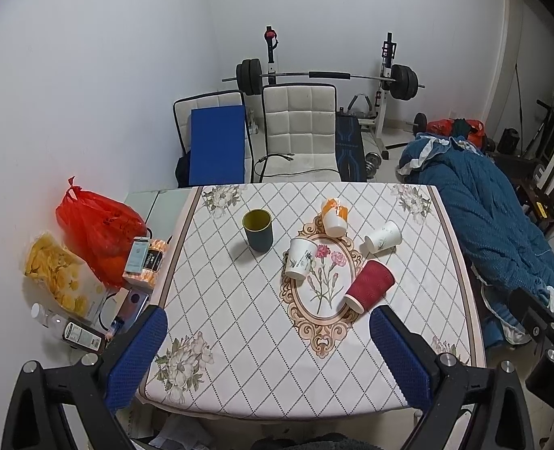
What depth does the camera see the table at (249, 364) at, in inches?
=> About 19.2 inches from the camera.
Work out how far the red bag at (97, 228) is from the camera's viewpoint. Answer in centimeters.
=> Estimated at 55.8 centimeters.
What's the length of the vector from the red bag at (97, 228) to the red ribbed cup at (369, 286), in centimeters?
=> 71.4 centimeters
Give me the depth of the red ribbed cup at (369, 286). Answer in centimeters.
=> It's roughly 51.5 centimeters from the lens.
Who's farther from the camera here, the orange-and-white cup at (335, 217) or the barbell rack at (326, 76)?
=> The barbell rack sits farther back.
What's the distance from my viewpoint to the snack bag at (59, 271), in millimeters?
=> The depth is 435 millimeters.
